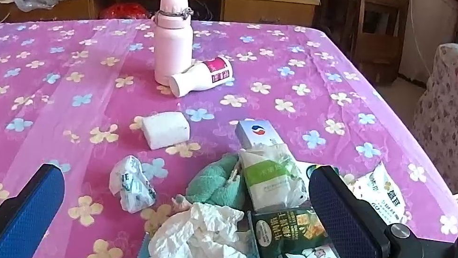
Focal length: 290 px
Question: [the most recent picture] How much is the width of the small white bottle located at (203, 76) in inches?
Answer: 2.1 inches

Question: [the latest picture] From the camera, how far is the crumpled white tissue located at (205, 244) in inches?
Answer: 8.8 inches

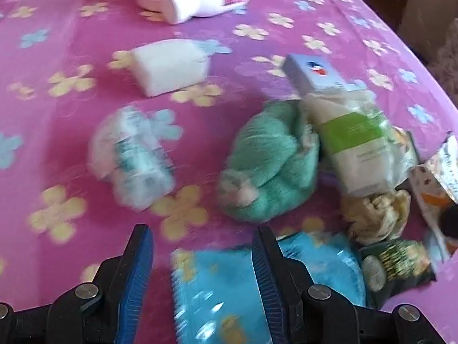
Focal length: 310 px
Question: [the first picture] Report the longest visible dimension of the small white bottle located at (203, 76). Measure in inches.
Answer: 4.6 inches

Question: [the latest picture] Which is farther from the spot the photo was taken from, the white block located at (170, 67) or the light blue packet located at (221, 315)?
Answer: The white block

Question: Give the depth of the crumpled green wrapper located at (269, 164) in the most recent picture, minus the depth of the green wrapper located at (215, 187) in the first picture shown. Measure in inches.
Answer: -4.0 inches

